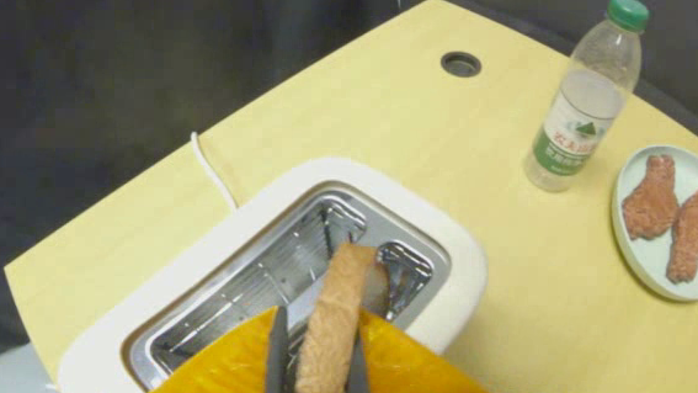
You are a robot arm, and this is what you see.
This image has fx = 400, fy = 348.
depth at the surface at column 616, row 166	38.7 cm
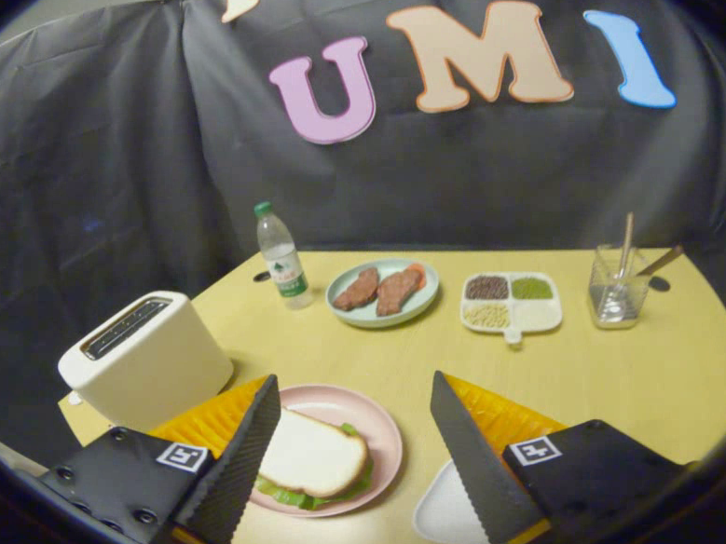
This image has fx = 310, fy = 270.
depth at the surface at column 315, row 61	55.8 cm
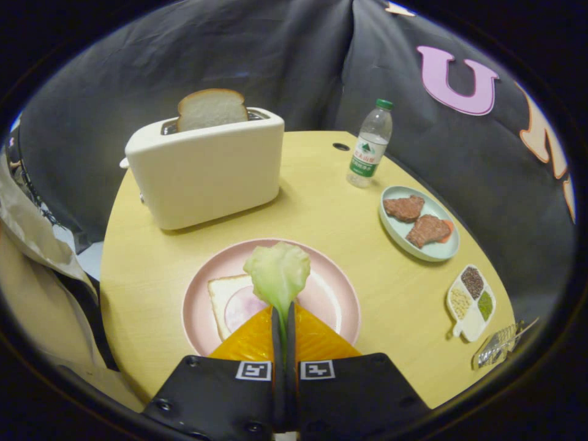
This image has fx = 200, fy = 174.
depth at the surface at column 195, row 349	15.1 cm
